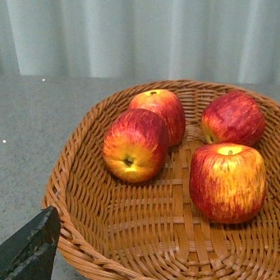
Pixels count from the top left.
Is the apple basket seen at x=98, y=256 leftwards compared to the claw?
Yes.
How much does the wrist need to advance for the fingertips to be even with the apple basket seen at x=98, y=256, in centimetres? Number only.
5.3
